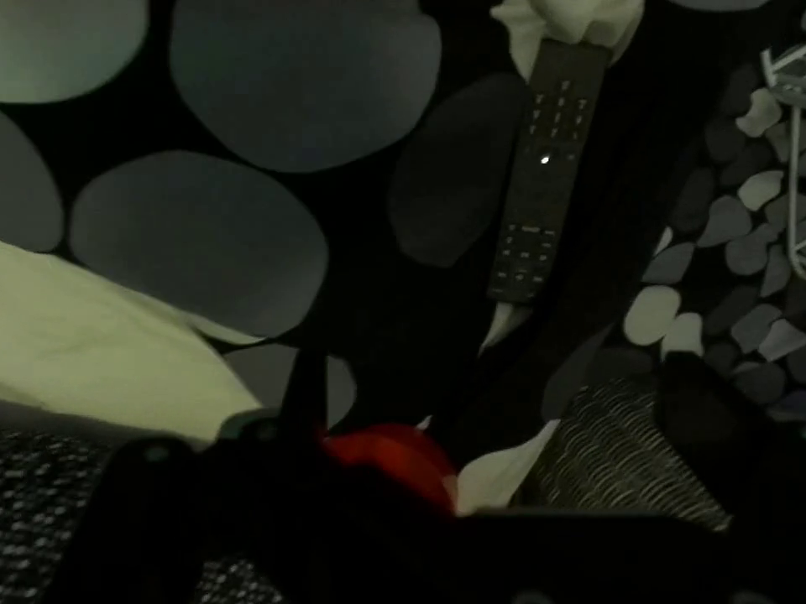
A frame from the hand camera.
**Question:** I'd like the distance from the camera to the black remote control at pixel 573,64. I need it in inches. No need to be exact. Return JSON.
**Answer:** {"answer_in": 14}

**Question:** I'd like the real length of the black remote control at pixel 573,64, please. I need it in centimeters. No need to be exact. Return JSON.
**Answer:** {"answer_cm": 16}

